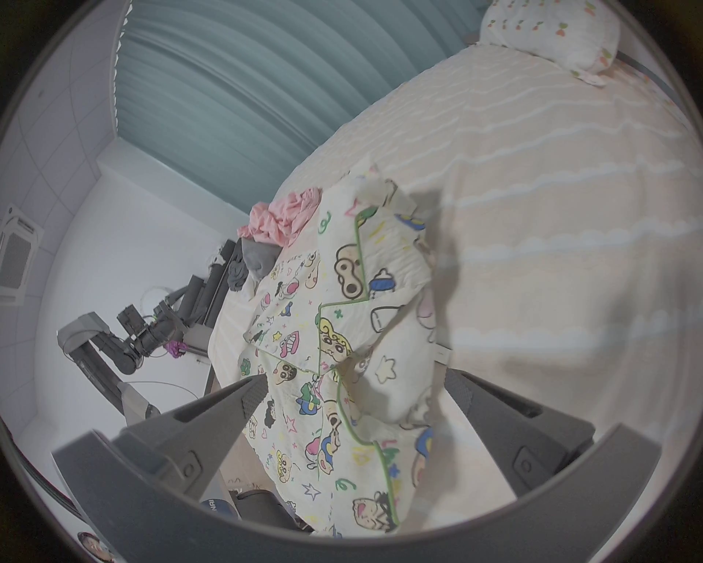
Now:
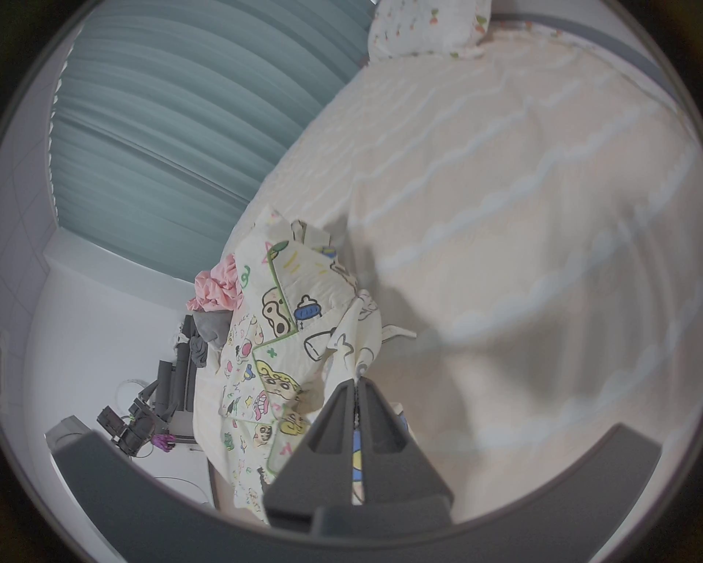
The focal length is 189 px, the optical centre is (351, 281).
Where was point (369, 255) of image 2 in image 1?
[457, 240]
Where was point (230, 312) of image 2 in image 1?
[279, 248]
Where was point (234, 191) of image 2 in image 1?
[306, 134]
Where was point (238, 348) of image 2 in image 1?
[282, 284]
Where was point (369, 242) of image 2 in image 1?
[460, 226]
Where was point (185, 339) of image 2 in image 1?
[221, 260]
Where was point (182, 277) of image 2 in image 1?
[233, 203]
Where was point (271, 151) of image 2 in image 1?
[352, 103]
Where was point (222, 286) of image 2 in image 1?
[278, 221]
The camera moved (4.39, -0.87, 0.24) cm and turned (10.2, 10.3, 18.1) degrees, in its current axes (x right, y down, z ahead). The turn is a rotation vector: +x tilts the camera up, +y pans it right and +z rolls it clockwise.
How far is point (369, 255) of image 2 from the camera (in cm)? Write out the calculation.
In image 1: (457, 240)
Lens distortion: too large to triangulate
Depth: about 20.3 cm
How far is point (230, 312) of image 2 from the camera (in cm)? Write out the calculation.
In image 1: (279, 248)
Lens distortion: too large to triangulate
Depth: about 51.5 cm
